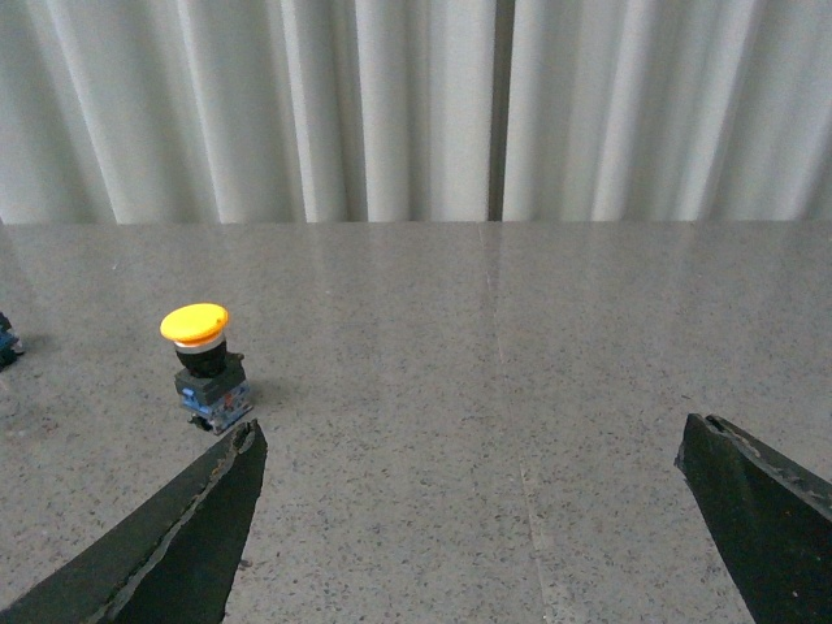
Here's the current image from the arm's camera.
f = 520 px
| lateral correction for the yellow button located at x=203, y=368 | Left. |
| remaining stroke from the jaw tips to the yellow button located at x=203, y=368 | 17.5 centimetres. |
